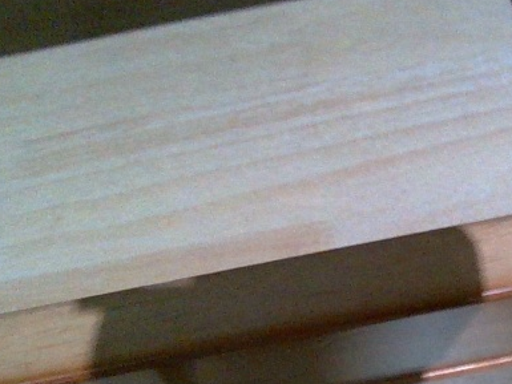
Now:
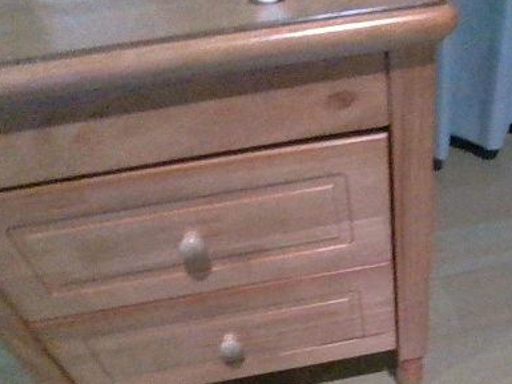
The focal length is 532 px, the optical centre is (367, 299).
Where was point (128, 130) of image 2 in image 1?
out of view
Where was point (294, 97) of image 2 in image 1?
out of view
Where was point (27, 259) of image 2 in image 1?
out of view
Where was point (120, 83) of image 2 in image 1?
out of view
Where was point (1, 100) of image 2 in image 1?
out of view
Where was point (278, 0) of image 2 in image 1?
out of view
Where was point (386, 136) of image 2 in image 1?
out of view
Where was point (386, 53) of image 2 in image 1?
out of view
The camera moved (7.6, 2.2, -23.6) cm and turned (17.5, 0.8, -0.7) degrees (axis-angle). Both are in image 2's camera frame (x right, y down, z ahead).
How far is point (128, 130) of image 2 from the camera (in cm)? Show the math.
Same point in image 1: out of view, so can't triangulate
Estimated depth ~ 40.7 cm
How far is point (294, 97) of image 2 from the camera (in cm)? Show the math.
Same point in image 1: out of view, so can't triangulate
Estimated depth ~ 41.1 cm
